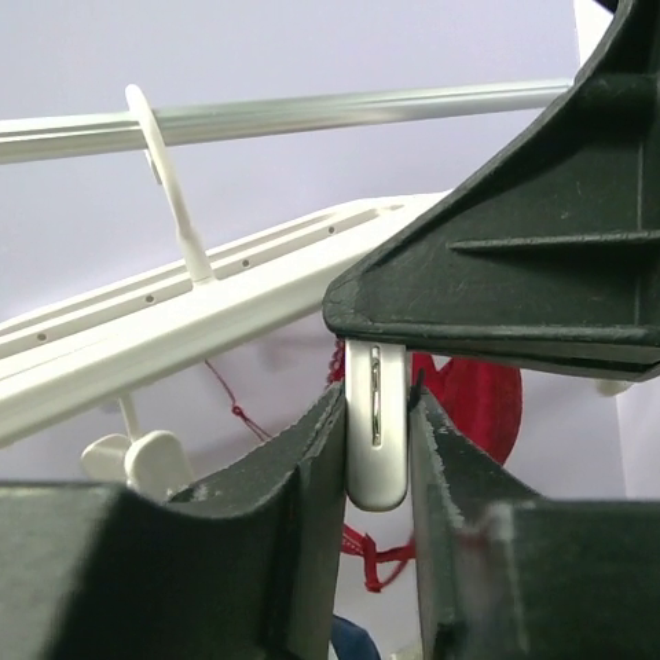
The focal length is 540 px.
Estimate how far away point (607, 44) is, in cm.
13.0
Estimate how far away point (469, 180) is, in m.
0.14
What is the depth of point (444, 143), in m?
0.59
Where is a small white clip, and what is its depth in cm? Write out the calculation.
Location: (378, 367)
Opposite edges: (375, 510), (377, 344)
Apparent size = sqrt((377 - 375)**2 + (510 - 344)**2) = 166 px
True size ~ 4.0 cm
Distance = focal length * true size / apparent size = 540 * 4.0 / 166 = 13.0 cm
